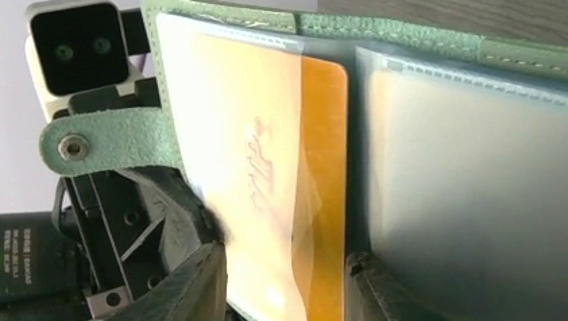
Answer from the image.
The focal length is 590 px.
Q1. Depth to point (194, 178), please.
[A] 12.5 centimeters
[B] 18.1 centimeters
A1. B

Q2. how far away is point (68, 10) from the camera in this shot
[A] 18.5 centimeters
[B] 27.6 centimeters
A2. B

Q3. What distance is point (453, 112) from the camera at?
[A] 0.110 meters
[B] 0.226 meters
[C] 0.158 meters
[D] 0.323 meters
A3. A

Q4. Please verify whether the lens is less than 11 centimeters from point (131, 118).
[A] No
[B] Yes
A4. A

